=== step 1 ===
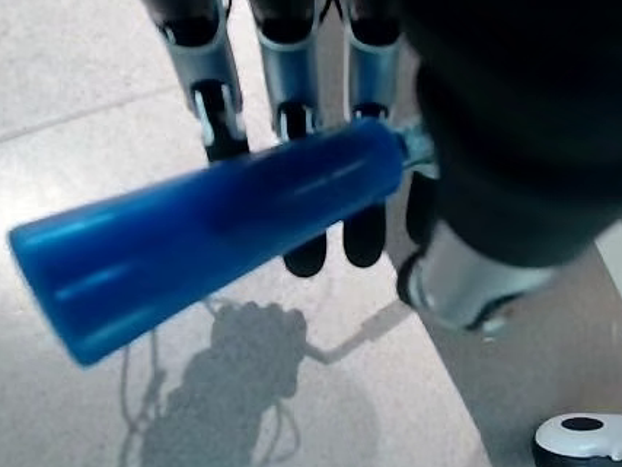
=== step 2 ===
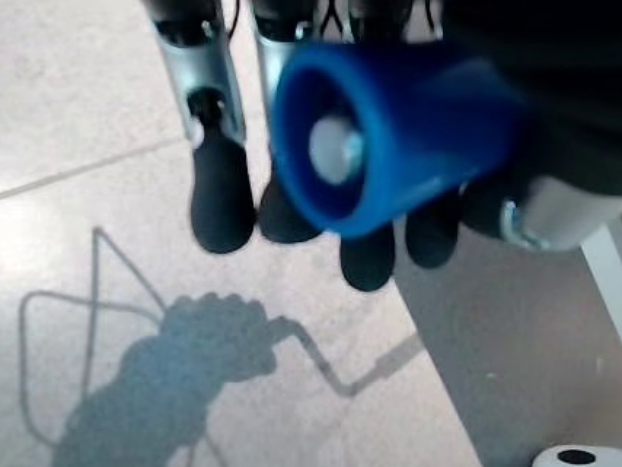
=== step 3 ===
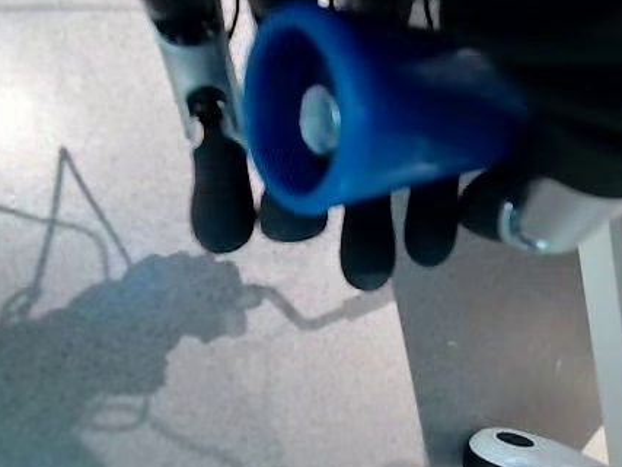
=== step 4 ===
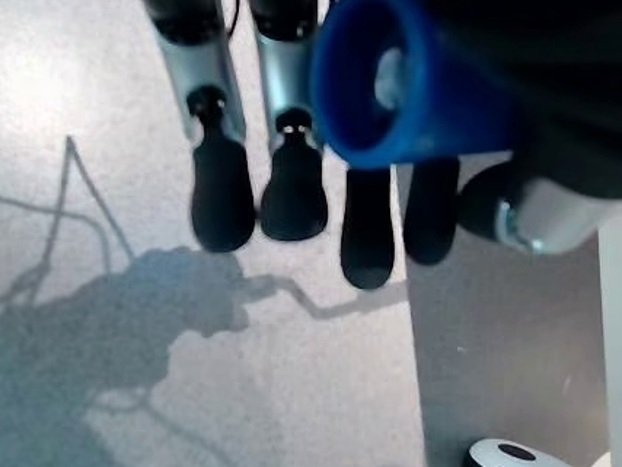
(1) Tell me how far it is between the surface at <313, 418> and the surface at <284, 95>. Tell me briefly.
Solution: Somewhere around 15.8 inches.
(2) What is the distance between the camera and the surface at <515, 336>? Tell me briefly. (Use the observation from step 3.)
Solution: Depth: 23.5 inches.
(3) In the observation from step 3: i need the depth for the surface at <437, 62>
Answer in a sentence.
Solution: It's roughly 3.0 inches from the lens.
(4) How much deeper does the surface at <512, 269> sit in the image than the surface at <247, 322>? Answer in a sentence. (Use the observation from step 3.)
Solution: The surface at <512, 269> is 6.8 inches farther back.
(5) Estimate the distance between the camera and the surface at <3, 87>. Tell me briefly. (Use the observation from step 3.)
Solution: Maybe 14.1 inches.
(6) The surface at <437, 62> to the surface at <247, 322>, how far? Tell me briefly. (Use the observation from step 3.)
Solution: About 14.9 inches.
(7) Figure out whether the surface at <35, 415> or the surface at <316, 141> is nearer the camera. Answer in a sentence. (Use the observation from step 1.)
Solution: The closer one is the surface at <316, 141>.
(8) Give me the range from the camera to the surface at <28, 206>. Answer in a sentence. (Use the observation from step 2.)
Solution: It's about 14.8 inches away.
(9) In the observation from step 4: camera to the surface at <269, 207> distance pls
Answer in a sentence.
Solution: The camera is 4.8 inches from the surface at <269, 207>.
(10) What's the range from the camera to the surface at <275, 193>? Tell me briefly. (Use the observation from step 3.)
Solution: Looks like 3.8 inches.
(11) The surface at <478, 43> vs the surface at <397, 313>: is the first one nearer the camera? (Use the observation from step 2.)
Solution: Yes.
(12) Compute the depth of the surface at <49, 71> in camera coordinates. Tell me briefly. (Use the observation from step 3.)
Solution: 14.7 inches.
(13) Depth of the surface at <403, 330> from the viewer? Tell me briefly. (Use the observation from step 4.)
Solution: About 19.8 inches.
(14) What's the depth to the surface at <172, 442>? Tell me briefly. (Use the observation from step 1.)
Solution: Estimated at 15.1 inches.
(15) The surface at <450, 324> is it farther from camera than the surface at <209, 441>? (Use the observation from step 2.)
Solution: Yes.
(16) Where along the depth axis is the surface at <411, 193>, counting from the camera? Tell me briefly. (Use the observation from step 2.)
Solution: 3.2 inches from the camera.
